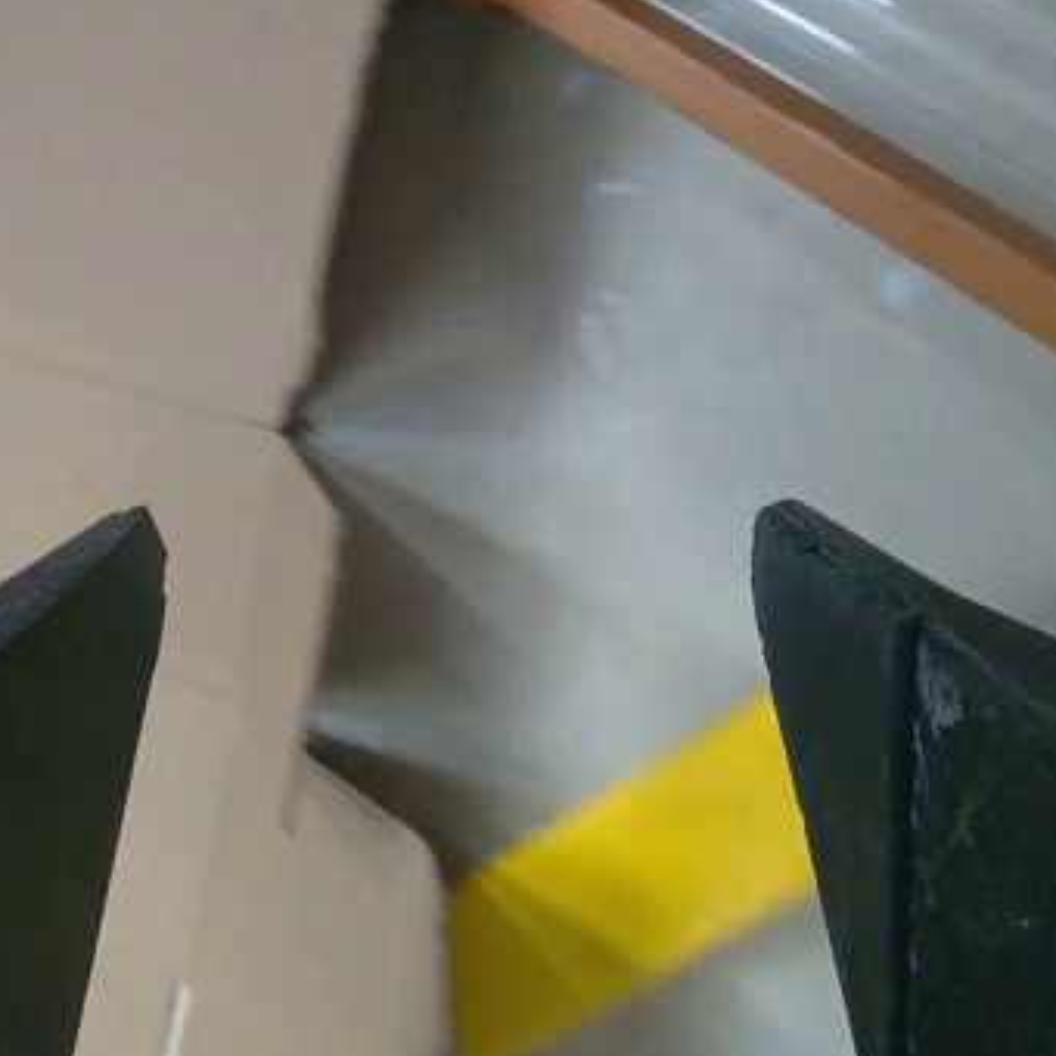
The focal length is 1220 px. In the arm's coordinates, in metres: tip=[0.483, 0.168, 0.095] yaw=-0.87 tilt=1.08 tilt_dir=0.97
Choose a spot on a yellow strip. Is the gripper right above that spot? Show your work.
Yellow strip: pixel (684, 855)
Going straight down, the gripper lands at: (643, 535)
Offset right in the image ≈ 0.010 m
Offset up in the image ≈ -0.052 m
Image right, in the arm's axes = (cos(yaw), sin(yaw)) = (cos(-0.87), sin(-0.87)) = (0.645, -0.764)
Image up, in the arm's axes = (-sin(yaw), cos(yaw)) = (0.764, 0.645)
Move = offset right · image right + offset up · image up = 0.010 · (0.645, -0.764) + (-0.052) · (0.764, 0.645) = (-0.033, -0.041) m
Target = tip + move = (0.483, 0.168) + (-0.033, -0.041) = (0.450, 0.127) m
Distance to move = √((-0.033)² + (-0.041)²) = 0.053 m
Lined up (within 0.02 m)? 0.053 ≥ 0.02, so no
